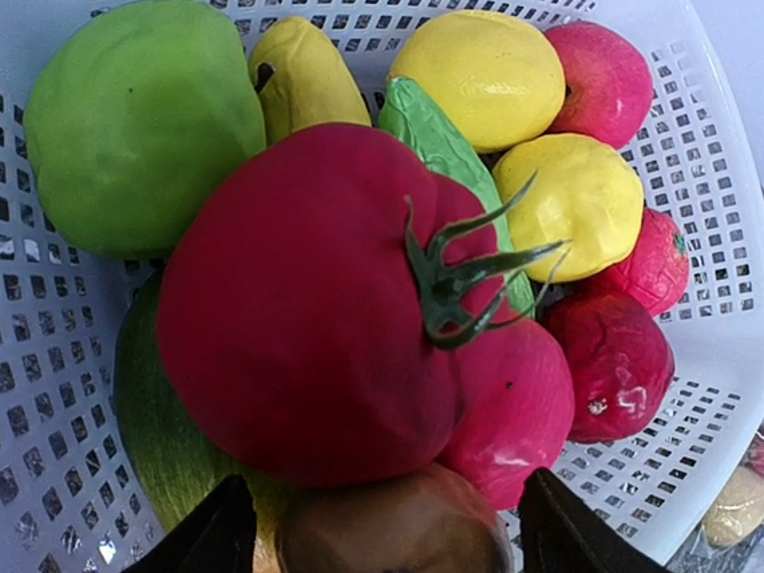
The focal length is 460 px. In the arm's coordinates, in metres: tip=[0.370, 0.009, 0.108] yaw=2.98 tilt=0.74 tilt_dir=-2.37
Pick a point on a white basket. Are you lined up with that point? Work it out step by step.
White basket: at (31, 402)
Going straight down, the gripper lands at: (388, 496)
Gap right in the picture ≈ -0.080 m
Gap up in the picture ≈ 0.019 m
Picture right, in the arm's axes = (cos(yaw), sin(yaw)) = (cos(2.98), sin(2.98)) = (-0.987, 0.161)
Picture up, in the arm's axes = (-sin(yaw), cos(yaw)) = (-0.161, -0.987)
Move = gap right × picture right + gap up × picture up = -0.080 × (-0.987, 0.161) + 0.019 × (-0.161, -0.987) = (0.076, -0.032) m
Target = tip + move = (0.370, 0.009) + (0.076, -0.032) = (0.446, -0.023) m
Distance to move = √(0.076² + (-0.032)²) = 0.082 m
Lined up (within 0.02 m)? 0.082 ≥ 0.02, so no
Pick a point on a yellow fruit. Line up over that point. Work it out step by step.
Yellow fruit: at (486, 64)
Going straight down, the gripper lands at: (388, 496)
Gap right in the picture ≈ 0.065 m
Gap up in the picture ≈ 0.139 m
Picture right, in the arm's axes = (cos(yaw), sin(yaw)) = (cos(2.98), sin(2.98)) = (-0.987, 0.161)
Picture up, in the arm's axes = (-sin(yaw), cos(yaw)) = (-0.161, -0.987)
Move = gap right × picture right + gap up × picture up = 0.065 × (-0.987, 0.161) + 0.139 × (-0.161, -0.987) = (-0.087, -0.127) m
Target = tip + move = (0.370, 0.009) + (-0.087, -0.127) = (0.283, -0.118) m
Distance to move = √((-0.087)² + (-0.127)²) = 0.154 m
Lined up already (within 0.02 m)? 0.154 ≥ 0.02, so no
